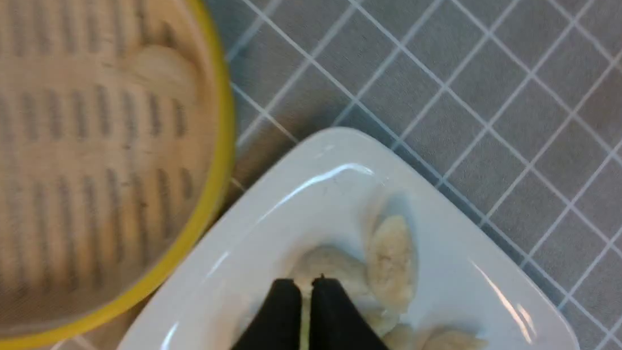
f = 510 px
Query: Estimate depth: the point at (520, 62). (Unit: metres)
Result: about 0.361m
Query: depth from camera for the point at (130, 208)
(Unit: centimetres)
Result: about 27.4cm
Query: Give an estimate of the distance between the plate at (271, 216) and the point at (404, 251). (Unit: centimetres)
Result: about 8.5cm
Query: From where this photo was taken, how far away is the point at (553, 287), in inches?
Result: about 13.9in
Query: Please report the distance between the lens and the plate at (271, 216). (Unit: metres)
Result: about 0.319m
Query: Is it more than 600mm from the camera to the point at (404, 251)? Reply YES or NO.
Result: NO
